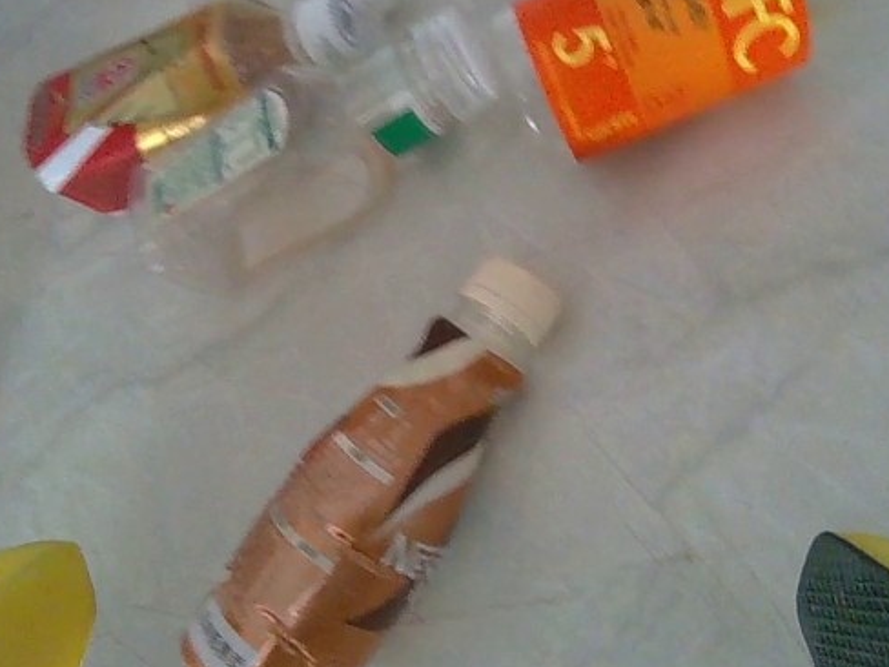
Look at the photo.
- A curtain drawn across the picture starting from the left side would cover which first, the orange bottle at pixel (662, 22) or the brown bottle at pixel (368, 540)?
A. the orange bottle B. the brown bottle
- B.
- Turn the picture a quarter turn counterclockwise: would the orange bottle at pixel (662, 22) be above or below the brown bottle at pixel (368, 540)?
A. above B. below
- A.
